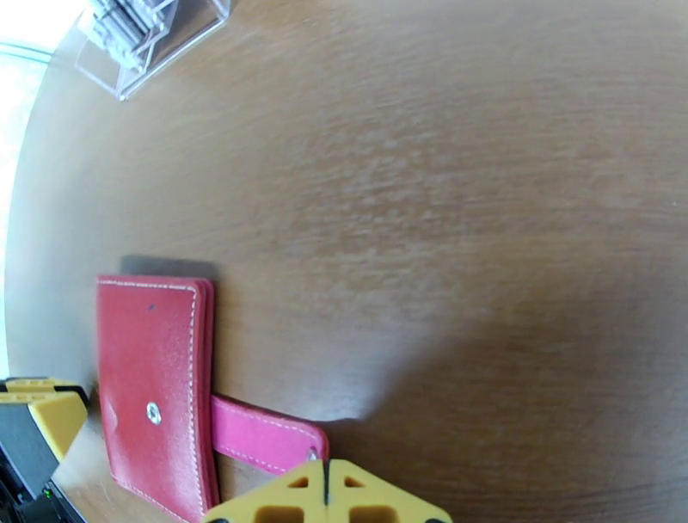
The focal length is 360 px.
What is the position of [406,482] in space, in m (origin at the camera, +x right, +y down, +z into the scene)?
(0.019, 0.056, 0.090)

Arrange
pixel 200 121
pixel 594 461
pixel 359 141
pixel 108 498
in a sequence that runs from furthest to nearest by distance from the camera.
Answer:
pixel 108 498 > pixel 200 121 > pixel 359 141 > pixel 594 461

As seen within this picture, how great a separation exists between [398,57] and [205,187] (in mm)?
83

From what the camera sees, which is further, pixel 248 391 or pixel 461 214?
pixel 248 391

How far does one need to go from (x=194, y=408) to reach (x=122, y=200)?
0.116 m

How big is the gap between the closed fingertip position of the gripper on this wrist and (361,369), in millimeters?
27

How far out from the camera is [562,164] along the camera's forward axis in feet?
0.237

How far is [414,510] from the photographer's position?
0.064 m

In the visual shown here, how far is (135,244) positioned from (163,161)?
4.2 cm

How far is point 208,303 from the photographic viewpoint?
0.118 metres

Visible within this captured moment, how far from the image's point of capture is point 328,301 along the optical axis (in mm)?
102

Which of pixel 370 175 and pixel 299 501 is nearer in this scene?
pixel 299 501

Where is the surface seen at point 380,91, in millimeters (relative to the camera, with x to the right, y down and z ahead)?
(12, -56, 94)

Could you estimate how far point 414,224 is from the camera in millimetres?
91

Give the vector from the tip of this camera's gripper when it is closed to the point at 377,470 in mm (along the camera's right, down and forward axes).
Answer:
(9, 5, 5)

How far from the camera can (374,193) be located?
3.77 inches

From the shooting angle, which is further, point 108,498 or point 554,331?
point 108,498

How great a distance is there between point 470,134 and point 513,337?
0.052 metres

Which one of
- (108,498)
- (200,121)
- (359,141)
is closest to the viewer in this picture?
(359,141)

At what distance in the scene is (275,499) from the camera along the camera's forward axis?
6.7 centimetres

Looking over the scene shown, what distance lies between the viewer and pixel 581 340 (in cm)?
7.1

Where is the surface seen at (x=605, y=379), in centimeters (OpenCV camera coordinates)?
(6.5, 2.3, 6.7)

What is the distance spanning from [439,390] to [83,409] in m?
0.188

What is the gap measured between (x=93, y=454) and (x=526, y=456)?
269 millimetres

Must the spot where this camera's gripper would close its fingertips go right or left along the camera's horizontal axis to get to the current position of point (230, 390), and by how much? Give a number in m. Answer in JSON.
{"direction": "left", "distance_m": 0.041}

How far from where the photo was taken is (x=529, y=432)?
7.6cm

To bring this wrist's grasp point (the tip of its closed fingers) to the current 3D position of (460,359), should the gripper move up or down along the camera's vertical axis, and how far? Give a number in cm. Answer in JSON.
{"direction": "up", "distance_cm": 3.0}
